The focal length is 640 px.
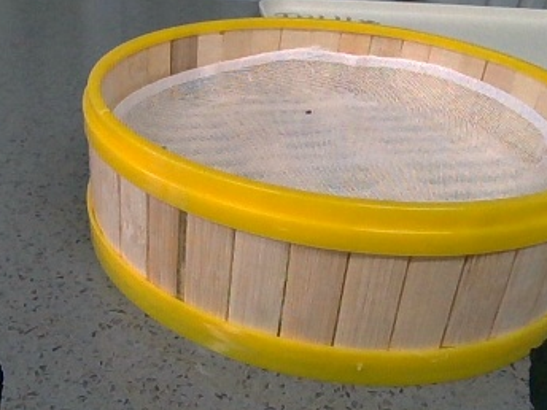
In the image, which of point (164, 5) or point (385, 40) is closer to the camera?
point (385, 40)

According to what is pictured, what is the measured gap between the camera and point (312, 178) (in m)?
0.277

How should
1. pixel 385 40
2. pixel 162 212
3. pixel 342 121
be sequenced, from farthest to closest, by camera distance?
1. pixel 385 40
2. pixel 342 121
3. pixel 162 212

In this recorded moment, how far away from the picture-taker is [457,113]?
35.1 centimetres

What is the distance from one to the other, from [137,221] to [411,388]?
107 millimetres

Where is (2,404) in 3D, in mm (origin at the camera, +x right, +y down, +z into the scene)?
(-83, 61, 184)

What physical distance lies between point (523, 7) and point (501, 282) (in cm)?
65.8

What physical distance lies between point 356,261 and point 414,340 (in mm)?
37

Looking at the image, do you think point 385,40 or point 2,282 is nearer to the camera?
point 2,282

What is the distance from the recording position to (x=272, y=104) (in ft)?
1.148

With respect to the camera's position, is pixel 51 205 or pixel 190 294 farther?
pixel 51 205

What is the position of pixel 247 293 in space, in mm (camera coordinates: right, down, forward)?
(-9, 28, 202)

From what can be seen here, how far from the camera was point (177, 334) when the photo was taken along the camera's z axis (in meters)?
0.222

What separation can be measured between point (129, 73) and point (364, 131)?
0.121 metres

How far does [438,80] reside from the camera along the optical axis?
0.361m

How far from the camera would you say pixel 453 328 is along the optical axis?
0.679 feet

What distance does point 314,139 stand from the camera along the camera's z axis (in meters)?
0.316

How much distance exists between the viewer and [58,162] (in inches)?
13.08

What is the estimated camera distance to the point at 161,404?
0.192 m

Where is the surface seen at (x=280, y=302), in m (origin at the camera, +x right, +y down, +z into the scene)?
(0.002, 0.031, 0.200)

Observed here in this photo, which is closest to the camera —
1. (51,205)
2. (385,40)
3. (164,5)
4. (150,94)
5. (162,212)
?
(162,212)

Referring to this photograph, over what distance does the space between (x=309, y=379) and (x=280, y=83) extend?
201 millimetres
